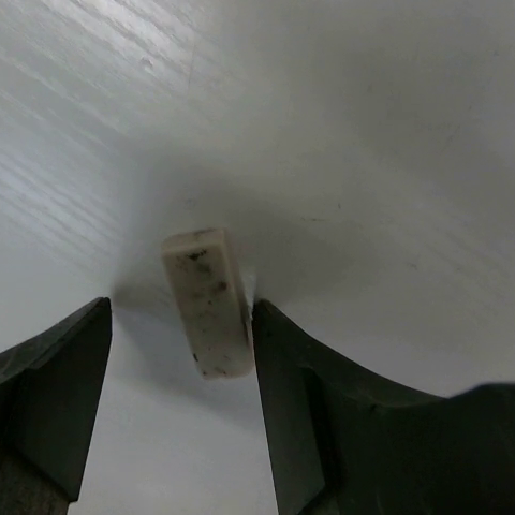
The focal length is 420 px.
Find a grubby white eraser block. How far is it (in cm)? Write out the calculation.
Location: (207, 299)
Endpoints: (180, 314), (247, 293)
Size in pixels = √((247 − 180)² + (314 − 293)²) = 70 px
Actual size ≈ 2.4 cm
Distance from the camera = focal length × actual size / size in pixels = 420 × 2.4 / 70 = 14.4 cm
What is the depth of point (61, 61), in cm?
11.8
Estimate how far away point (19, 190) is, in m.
0.137
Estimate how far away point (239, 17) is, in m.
0.108
